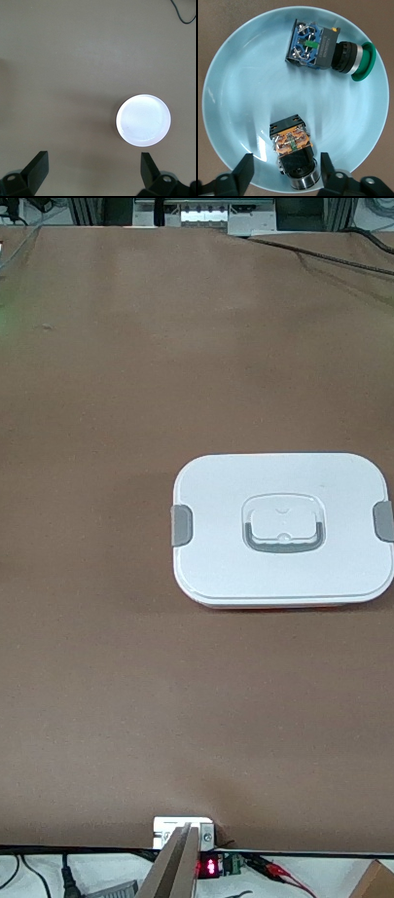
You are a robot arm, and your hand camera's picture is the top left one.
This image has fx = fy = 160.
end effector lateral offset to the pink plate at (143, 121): 14 cm right
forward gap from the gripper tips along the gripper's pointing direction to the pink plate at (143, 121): 38 cm
